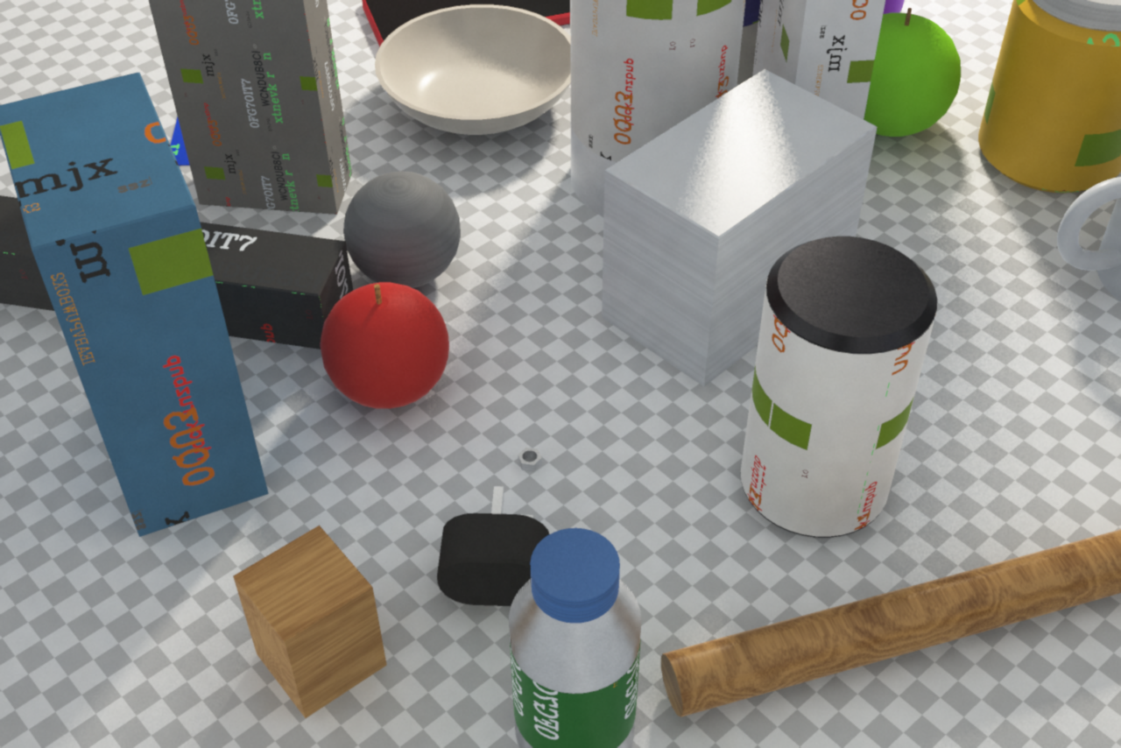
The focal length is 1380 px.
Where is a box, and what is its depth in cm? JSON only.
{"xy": [134, 297], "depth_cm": 51.5}
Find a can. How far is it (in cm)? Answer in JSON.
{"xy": [834, 383], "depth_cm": 52.7}
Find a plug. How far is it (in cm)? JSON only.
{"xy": [488, 554], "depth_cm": 55.5}
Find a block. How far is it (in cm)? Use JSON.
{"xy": [312, 620], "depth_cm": 50.8}
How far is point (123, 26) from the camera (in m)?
0.888
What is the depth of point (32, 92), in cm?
83.8
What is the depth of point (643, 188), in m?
0.619
